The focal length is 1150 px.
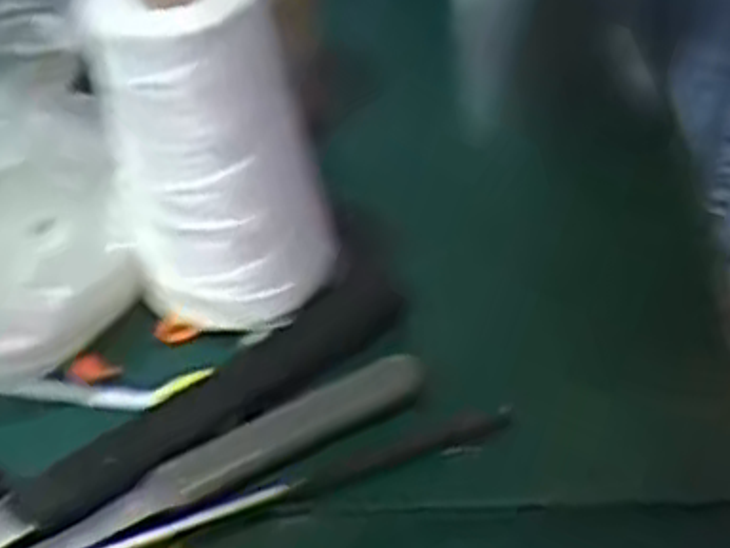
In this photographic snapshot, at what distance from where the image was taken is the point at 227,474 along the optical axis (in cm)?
46.6

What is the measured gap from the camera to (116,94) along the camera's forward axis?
1.577ft

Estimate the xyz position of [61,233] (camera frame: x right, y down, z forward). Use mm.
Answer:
(-148, -20, 567)

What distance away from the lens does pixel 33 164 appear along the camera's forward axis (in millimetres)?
584

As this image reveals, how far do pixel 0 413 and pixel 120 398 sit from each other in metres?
0.06

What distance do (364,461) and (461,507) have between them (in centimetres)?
4.2

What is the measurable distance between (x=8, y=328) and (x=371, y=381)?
0.16m

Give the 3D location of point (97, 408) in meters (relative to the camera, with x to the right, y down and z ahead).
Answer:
(-0.117, 0.059, 0.508)

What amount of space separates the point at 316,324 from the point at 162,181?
0.329 feet

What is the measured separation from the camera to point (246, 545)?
44.1 centimetres

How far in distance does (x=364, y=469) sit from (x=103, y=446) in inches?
4.54

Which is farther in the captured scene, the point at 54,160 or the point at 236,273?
the point at 54,160

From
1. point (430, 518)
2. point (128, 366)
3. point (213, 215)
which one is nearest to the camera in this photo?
point (430, 518)

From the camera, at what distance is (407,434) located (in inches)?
18.26

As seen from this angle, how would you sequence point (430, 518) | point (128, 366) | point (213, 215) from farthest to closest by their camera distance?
1. point (128, 366)
2. point (213, 215)
3. point (430, 518)

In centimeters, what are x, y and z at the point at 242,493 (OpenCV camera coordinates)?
(-4.8, 8.7, 45.5)

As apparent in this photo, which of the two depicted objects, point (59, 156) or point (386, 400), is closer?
point (386, 400)

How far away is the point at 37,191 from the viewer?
0.58 meters

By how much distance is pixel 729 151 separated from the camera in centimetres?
103.3

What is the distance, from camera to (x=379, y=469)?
0.45m

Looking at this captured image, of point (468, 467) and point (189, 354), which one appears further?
point (189, 354)

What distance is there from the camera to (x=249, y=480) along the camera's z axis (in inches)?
18.34

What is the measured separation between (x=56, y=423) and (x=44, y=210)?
0.398ft
